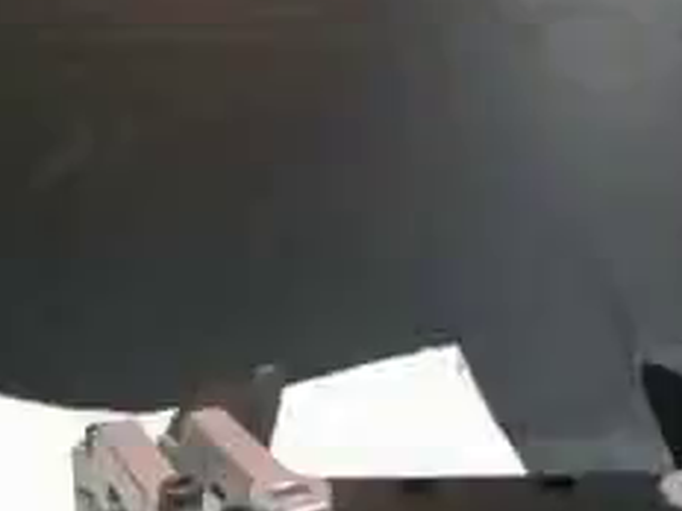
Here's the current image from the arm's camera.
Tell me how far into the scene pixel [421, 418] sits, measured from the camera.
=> That's 248 mm.
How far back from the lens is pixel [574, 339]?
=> The depth is 273 mm.
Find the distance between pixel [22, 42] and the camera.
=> It's about 402 mm away.
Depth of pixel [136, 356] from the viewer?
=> Depth: 276 mm.
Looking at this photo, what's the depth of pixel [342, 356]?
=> That's 273 mm.
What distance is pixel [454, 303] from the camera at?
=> Depth: 285 mm.
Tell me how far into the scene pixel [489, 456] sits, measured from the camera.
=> Maybe 240 mm.
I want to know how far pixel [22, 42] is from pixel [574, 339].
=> About 262 mm apart.
